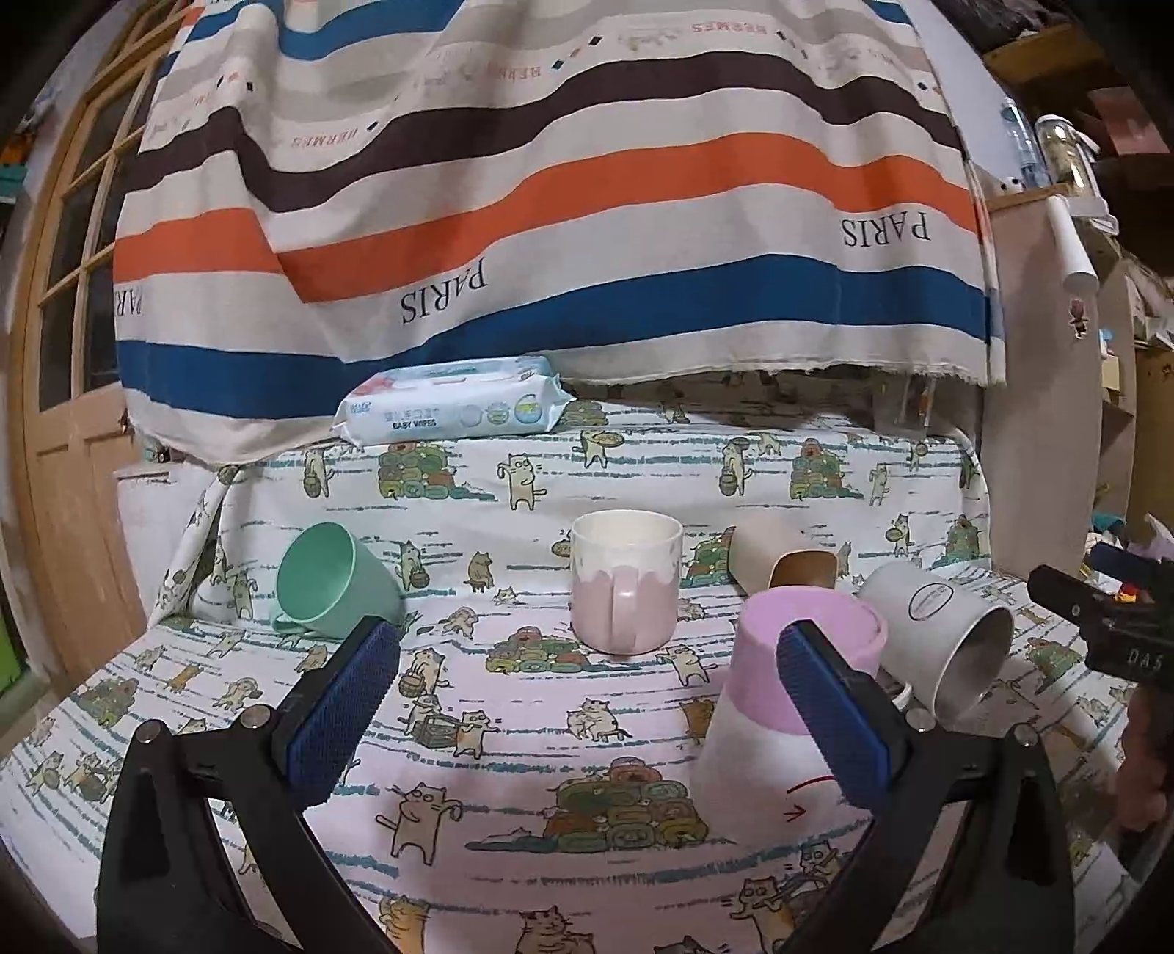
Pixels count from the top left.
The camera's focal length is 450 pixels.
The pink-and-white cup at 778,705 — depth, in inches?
Somewhere near 5.5 inches.
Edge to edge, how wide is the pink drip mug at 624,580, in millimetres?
About 79 millimetres, judging by the image.
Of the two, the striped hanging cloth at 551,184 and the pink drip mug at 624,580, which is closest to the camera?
The pink drip mug, I think.
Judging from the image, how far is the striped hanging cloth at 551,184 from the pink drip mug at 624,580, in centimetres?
They're about 39.2 centimetres apart.
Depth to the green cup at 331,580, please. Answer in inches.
Depth: 14.0 inches.
